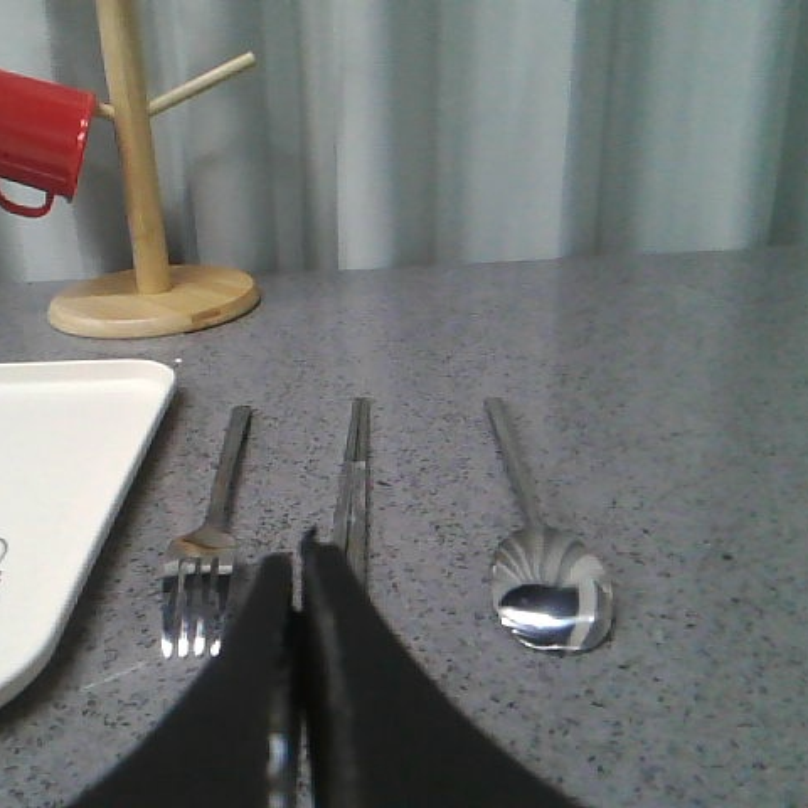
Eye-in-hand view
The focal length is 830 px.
Forward distance along the gripper's axis, fingertips to the fork at pixel [201, 556]? Tell me briefly.
=> Around 5.7 in forward.
Forward distance along the gripper's axis, fingertips to the spoon? Tell me briefly.
=> Around 4.9 in forward.
Forward distance along the gripper's axis, fingertips to the slim shiny handle at pixel [243, 413]? Tell me briefly.
=> Around 11.3 in forward.
gripper has to go left to reach the fork at pixel [201, 556]?
=> Yes
Is my end effector aligned on the slim shiny handle at pixel [243, 413] inside 1 in?
=> No
